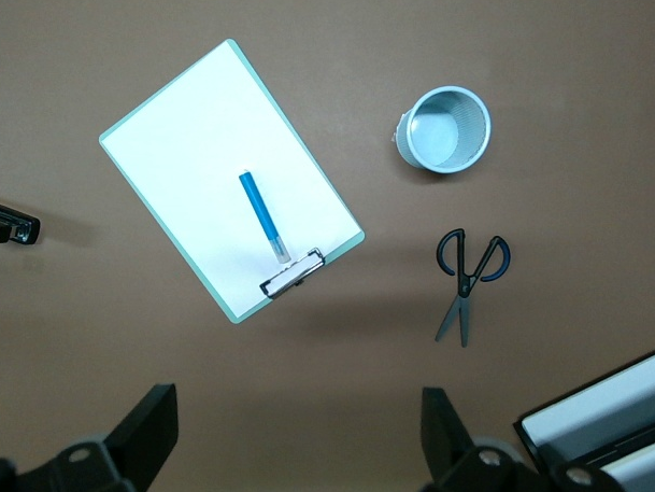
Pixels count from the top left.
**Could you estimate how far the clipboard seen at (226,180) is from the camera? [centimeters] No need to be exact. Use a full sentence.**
The estimated depth of the clipboard seen at (226,180) from the camera is 55 centimeters.

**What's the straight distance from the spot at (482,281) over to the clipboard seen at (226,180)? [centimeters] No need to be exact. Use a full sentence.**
In the real scene, the spot at (482,281) and the clipboard seen at (226,180) are separated by 37 centimeters, point to point.

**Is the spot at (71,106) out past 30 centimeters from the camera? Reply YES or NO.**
YES

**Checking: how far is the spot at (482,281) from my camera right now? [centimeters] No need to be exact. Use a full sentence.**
The camera sees the spot at (482,281) at a depth of 56 centimeters.

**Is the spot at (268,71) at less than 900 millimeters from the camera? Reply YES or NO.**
YES

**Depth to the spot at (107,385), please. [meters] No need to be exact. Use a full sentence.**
The z-distance from the camera to the spot at (107,385) is 0.61 meters.

